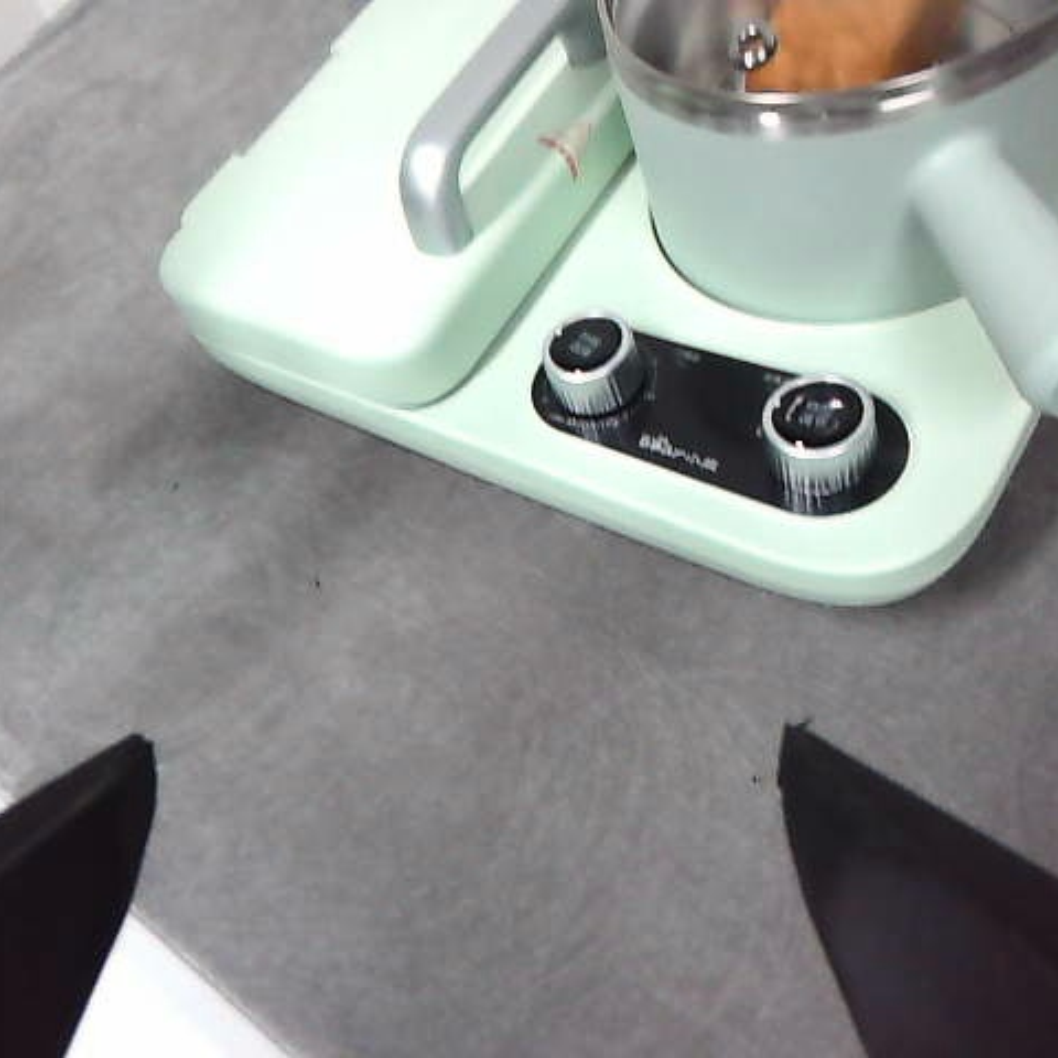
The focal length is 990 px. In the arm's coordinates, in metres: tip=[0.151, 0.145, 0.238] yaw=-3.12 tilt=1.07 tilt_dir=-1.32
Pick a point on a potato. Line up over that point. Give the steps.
Potato: pixel (851, 34)
Going straight down, the gripper lands: below the image
Gap right in the image: about 0.094 m
Gap up in the image: about 0.253 m
Image right, in the arm's axes = (cos(yaw), sin(yaw)) = (cos(-3.12), sin(-3.12)) = (-1.000, -0.022)
Image up, in the arm's axes = (-sin(yaw), cos(yaw)) = (0.022, -1.000)
Move = gap right * image right + gap up * image up = 0.094 * (-1.000, -0.022) + 0.253 * (0.022, -1.000) = (-0.088, -0.255) m
New position = tip + move = (0.151, 0.145) + (-0.088, -0.255) = (0.063, -0.110) m
Length of the move = sqrt((-0.088)^2 + (-0.255)^2) = 0.270 m
Lined up before the move (within 0.02 m)? 0.270 >= 0.02, so no
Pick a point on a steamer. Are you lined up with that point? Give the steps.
Steamer: pixel (843, 190)
Going straight down, the gripper lands: below the image
Gap right in the image: about 0.081 m
Gap up in the image: about 0.210 m
Image right, in the arm's axes = (cos(yaw), sin(yaw)) = (cos(-3.12), sin(-3.12)) = (-1.000, -0.022)
Image up, in the arm's axes = (-sin(yaw), cos(yaw)) = (0.022, -1.000)
Move = gap right * image right + gap up * image up = 0.081 * (-1.000, -0.022) + 0.210 * (0.022, -1.000) = (-0.076, -0.212) m
New position = tip + move = (0.151, 0.145) + (-0.076, -0.212) = (0.075, -0.067) m
Length of the move = sqrt((-0.076)^2 + (-0.212)^2) = 0.225 m
Lined up (within 0.02 m)? 0.225 >= 0.02, so no
